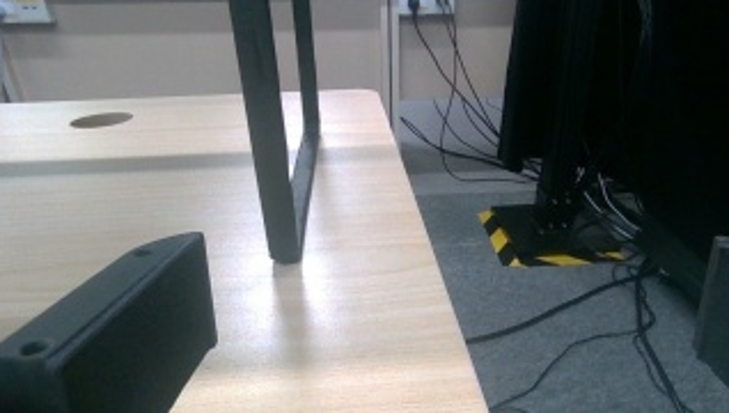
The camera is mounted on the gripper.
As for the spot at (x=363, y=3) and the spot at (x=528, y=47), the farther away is the spot at (x=363, y=3).
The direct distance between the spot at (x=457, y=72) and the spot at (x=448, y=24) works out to 0.5 feet.
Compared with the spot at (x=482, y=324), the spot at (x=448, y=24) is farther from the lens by 1.5 feet.
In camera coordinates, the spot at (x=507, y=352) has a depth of 3.3 feet.
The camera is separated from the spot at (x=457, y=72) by 5.3 feet.
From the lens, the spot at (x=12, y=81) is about 5.3 feet away.
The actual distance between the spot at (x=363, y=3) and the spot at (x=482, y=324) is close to 3.3 feet.
